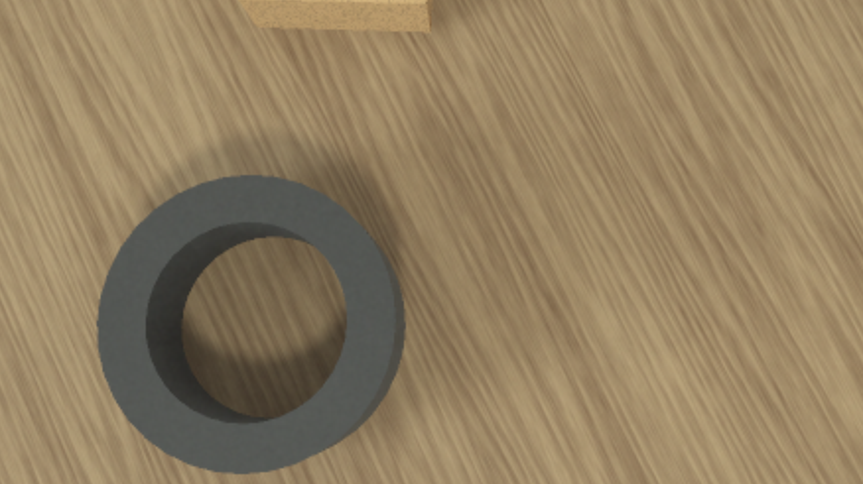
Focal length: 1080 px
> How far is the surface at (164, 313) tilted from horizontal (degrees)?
90
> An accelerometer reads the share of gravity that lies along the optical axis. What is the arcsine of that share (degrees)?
83
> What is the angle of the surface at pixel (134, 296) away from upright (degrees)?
90
